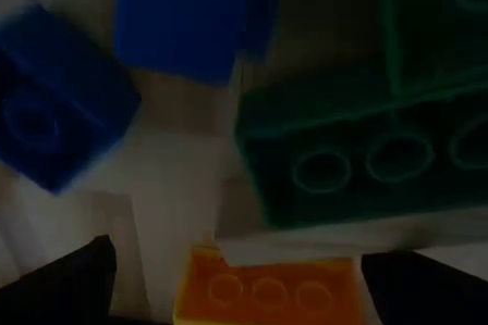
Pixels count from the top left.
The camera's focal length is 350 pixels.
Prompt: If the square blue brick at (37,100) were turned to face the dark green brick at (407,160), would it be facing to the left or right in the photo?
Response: Right

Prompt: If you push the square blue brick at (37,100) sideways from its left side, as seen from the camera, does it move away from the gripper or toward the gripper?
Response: Toward the gripper

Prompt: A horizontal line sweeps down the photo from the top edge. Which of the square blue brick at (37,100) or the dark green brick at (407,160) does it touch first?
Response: The square blue brick

